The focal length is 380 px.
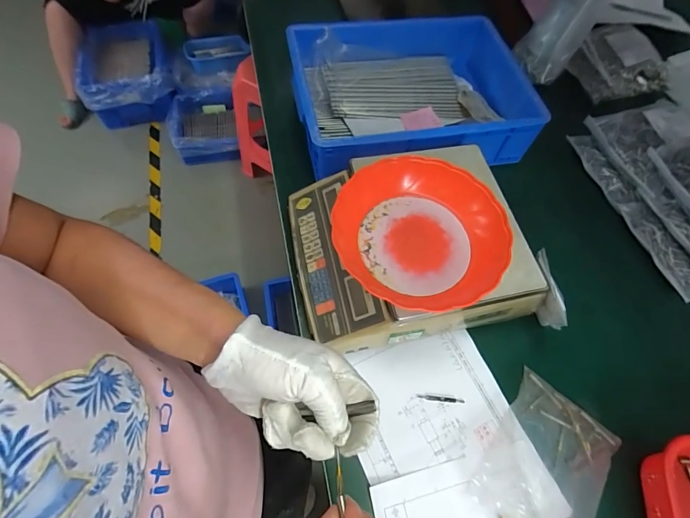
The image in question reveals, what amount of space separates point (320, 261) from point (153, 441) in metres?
0.321

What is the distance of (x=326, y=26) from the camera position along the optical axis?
665 mm

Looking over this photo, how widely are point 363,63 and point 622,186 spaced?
1.689 ft

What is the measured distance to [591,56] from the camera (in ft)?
2.371

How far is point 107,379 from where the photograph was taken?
0.692 ft

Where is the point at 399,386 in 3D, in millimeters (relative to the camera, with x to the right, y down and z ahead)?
(74, 172, 512)

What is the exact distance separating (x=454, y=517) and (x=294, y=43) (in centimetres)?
70.6

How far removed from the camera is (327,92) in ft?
2.226

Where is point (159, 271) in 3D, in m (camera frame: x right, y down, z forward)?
(-0.137, 0.010, 0.292)

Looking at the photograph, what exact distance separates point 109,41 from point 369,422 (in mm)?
1738

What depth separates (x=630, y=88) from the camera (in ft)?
2.416

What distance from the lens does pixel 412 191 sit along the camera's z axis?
50.8cm

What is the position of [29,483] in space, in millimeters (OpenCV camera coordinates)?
(-128, 91, 163)

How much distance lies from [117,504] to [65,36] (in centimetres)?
161.4

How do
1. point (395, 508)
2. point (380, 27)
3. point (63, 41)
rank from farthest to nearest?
point (63, 41) > point (380, 27) > point (395, 508)

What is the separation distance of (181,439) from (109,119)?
1.594 m

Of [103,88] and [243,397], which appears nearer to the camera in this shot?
[243,397]

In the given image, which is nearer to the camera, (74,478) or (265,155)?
(74,478)

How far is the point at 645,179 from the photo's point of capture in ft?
1.952

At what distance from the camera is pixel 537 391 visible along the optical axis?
503 millimetres

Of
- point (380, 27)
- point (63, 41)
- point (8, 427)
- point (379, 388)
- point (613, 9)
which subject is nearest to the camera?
point (8, 427)

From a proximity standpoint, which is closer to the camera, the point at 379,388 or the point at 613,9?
the point at 379,388

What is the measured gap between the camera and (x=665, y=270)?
58.0cm
